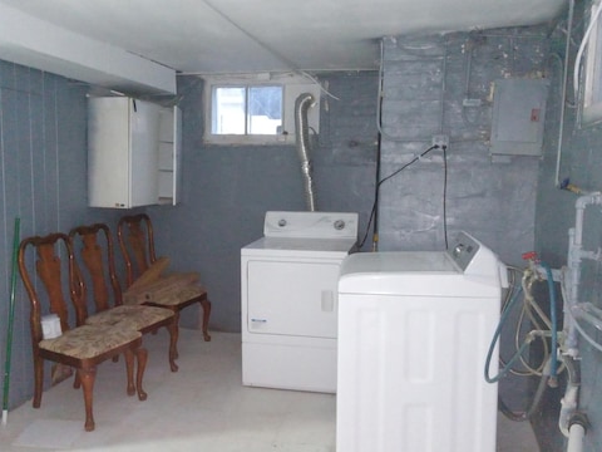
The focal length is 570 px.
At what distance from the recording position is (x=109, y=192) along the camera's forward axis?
12.5 ft

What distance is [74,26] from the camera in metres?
2.96

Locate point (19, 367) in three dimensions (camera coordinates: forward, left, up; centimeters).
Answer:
(317, 160, -80)

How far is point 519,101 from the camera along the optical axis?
113 inches

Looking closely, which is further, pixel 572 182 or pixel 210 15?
pixel 210 15

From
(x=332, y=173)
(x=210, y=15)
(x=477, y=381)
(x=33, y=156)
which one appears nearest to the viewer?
(x=477, y=381)

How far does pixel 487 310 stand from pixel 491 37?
4.98 feet

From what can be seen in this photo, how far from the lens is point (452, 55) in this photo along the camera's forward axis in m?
3.01

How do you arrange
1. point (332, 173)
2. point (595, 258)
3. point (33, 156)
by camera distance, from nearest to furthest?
point (595, 258), point (33, 156), point (332, 173)

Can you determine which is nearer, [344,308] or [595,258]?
[595,258]

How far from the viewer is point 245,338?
3.47 meters

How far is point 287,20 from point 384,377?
5.80ft

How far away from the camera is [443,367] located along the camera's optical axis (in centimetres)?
224

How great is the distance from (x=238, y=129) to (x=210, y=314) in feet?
4.95

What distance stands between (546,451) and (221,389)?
1.82 meters

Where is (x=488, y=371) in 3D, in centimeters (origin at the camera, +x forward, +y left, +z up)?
(219, -71, -55)

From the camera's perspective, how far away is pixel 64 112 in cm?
356

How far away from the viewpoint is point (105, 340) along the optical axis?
2.98 meters

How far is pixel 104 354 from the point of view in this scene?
295cm

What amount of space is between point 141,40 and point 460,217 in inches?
82.0

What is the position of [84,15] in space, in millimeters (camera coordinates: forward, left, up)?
(2738, 1056, 1025)

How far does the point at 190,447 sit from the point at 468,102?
2.23m

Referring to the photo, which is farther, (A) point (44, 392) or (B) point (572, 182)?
(A) point (44, 392)
